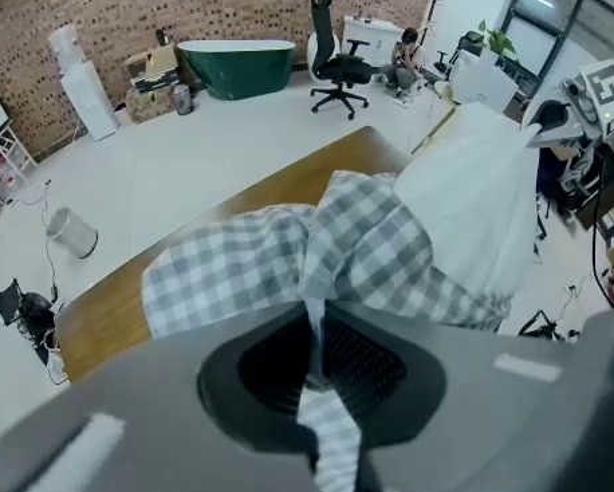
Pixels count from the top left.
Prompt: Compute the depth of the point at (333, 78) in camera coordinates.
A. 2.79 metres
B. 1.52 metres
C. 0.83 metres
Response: B

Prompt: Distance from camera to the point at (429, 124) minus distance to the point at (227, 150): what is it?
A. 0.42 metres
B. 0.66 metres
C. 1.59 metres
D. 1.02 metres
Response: A

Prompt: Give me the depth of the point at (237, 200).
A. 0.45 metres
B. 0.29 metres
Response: A

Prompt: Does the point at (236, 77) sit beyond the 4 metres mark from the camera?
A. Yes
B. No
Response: B

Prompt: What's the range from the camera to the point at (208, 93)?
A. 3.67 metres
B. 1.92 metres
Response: B

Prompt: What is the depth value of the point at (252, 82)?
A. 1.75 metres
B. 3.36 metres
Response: A

